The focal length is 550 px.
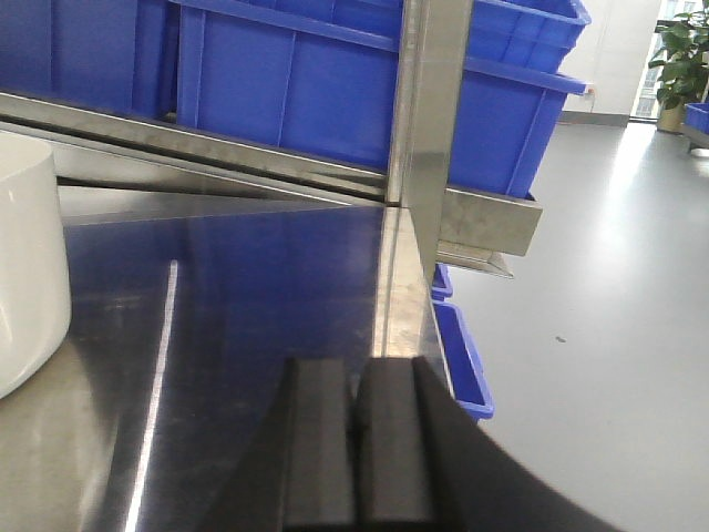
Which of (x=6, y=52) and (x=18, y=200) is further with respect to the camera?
(x=6, y=52)

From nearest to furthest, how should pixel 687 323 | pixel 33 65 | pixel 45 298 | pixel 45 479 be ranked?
pixel 45 479
pixel 45 298
pixel 33 65
pixel 687 323

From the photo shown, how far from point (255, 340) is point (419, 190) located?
1.055 ft

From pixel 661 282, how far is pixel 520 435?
126.7 cm

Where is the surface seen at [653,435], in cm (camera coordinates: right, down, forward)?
(79.8, 49.9, 147.1)

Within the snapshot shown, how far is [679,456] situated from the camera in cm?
140.3

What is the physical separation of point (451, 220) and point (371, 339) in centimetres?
33.3

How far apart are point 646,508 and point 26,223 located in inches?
55.92

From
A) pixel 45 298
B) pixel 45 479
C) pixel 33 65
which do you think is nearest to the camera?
pixel 45 479

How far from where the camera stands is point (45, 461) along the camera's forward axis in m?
0.244

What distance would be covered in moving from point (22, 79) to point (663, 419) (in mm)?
1672

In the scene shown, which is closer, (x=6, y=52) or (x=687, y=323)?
(x=6, y=52)

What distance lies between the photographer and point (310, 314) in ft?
1.291

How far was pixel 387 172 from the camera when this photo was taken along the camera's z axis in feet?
2.063

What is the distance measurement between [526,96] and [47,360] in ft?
1.767

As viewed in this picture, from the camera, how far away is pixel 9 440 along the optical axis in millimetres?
254

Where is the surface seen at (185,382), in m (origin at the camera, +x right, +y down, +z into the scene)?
(-0.094, 0.075, 0.305)

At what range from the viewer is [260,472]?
0.257 ft

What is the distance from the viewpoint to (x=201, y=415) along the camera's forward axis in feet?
0.927

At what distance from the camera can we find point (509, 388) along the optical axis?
63.93 inches

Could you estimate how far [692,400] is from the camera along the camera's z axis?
1.617 meters

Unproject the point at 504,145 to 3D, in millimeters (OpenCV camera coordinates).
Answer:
(179, -122, 651)

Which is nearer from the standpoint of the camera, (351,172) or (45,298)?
(45,298)
